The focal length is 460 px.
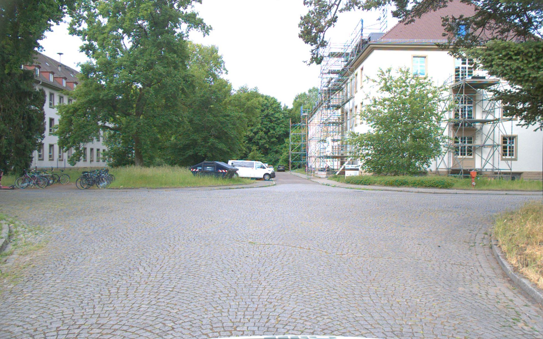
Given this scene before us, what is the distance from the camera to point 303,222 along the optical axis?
12.1 meters

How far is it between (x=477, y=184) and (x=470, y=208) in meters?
14.9

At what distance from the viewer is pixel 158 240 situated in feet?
30.4

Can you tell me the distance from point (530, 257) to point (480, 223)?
6125 millimetres

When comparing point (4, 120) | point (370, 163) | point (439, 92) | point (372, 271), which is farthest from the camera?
point (439, 92)

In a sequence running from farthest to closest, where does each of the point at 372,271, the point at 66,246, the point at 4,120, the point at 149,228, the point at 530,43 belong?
1. the point at 4,120
2. the point at 149,228
3. the point at 66,246
4. the point at 530,43
5. the point at 372,271

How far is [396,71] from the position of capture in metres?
42.0

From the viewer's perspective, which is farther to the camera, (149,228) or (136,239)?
(149,228)

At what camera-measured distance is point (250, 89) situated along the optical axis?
77.1 metres

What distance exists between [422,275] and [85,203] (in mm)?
15576

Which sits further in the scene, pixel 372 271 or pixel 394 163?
pixel 394 163

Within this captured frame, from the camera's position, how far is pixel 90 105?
47805 mm

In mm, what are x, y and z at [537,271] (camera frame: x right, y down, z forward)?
(3556, 1363, 6202)

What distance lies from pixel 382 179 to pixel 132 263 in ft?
94.4

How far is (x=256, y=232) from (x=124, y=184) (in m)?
21.3

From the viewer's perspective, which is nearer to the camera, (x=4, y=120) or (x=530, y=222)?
(x=530, y=222)

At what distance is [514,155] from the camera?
42.4 meters

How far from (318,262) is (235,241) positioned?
7.88 feet

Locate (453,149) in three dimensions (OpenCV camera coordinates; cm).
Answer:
(1627, -150, 4194)

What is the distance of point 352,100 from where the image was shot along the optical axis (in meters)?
52.3

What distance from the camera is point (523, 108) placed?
1173 cm

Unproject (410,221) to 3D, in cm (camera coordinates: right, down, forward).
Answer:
(382, 147, 1299)

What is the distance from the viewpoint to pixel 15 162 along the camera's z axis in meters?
33.1
